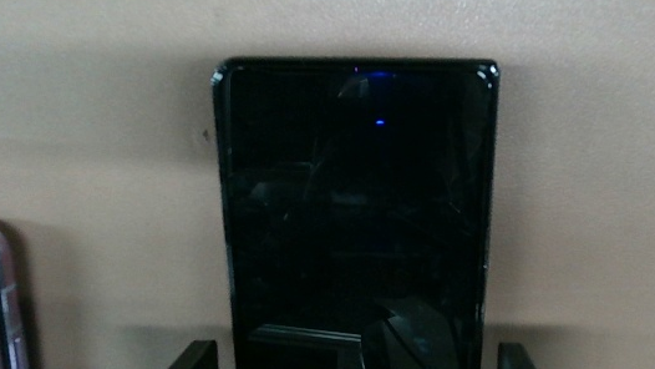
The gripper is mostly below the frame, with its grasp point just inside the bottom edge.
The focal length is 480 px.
The distance from the fingertips to the long black slab phone is five centimetres.
